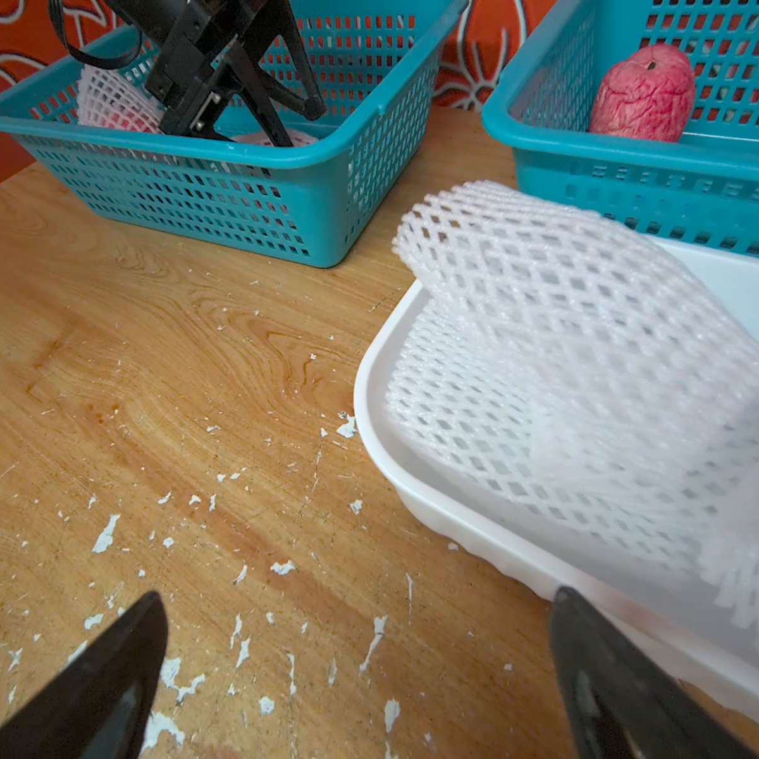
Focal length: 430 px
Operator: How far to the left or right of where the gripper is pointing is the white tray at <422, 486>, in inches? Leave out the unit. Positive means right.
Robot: 0.8
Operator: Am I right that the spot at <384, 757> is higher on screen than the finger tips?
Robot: no
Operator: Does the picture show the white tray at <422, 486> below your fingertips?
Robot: no
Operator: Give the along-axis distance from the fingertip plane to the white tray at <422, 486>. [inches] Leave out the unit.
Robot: 2.2
